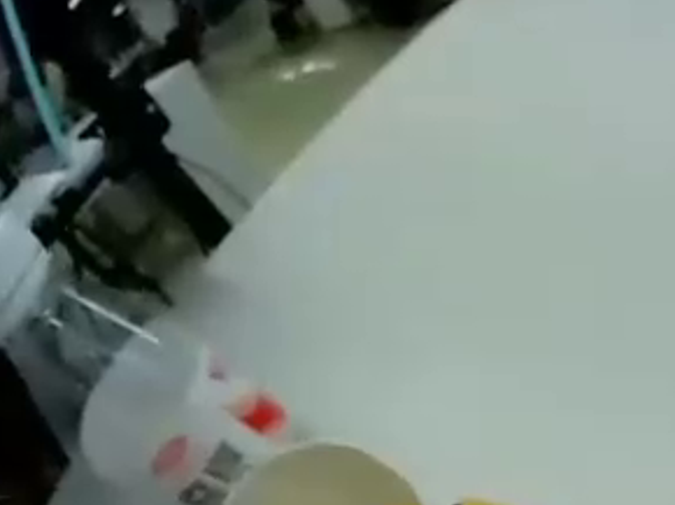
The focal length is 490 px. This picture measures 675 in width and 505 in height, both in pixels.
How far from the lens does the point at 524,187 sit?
10.95 inches

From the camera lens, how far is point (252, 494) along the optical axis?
0.122 m

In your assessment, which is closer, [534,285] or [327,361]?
[534,285]

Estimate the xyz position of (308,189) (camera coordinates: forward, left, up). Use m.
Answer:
(0.414, 0.025, 0.053)

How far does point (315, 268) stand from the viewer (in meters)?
0.329

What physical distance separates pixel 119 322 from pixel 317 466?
64mm

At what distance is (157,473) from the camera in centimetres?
11.9

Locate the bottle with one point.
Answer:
[185, 424]

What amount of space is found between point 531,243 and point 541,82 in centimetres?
18.2

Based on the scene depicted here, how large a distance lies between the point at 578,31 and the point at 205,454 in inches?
18.04

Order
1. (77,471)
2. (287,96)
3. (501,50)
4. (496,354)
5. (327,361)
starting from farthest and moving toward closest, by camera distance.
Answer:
(287,96) > (501,50) > (77,471) > (327,361) > (496,354)

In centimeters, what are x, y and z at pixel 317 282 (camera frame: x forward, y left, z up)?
(31.8, 1.3, -1.9)

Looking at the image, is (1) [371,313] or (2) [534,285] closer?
(2) [534,285]

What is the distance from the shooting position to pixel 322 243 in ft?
1.137

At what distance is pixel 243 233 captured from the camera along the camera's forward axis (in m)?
0.423

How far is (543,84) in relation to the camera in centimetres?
35.2

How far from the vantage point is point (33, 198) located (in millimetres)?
316
